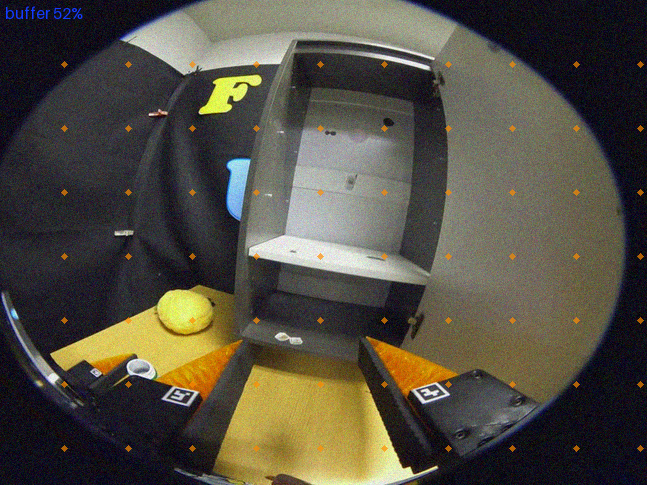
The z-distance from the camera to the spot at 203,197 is 0.726 meters.
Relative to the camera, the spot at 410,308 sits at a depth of 0.399 meters.
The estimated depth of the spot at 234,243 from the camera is 0.736 meters.
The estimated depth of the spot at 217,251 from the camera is 0.739 meters.
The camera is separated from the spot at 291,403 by 0.303 meters.
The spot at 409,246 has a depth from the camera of 0.527 meters.
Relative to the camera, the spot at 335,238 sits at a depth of 0.605 meters.
